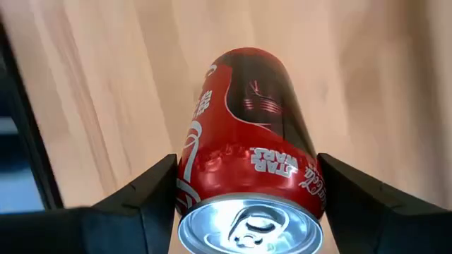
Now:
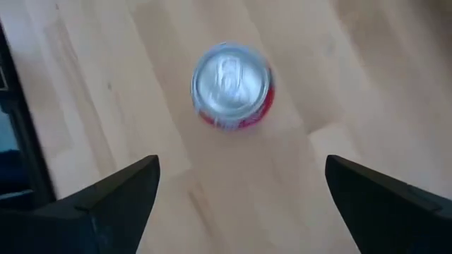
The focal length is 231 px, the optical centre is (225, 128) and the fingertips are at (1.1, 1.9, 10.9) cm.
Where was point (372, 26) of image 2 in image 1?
[364, 83]
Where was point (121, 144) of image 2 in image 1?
[119, 152]
